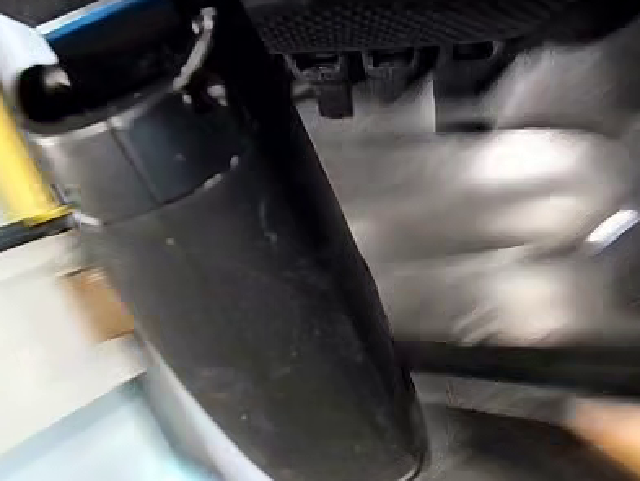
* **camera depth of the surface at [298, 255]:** 6.3 centimetres
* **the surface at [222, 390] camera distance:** 6.8 centimetres
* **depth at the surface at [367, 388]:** 7.7 centimetres
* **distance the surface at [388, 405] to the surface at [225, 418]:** 2.6 centimetres
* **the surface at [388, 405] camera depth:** 8.1 centimetres
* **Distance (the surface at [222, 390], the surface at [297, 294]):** 1.8 centimetres
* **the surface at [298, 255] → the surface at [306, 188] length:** 0.9 centimetres
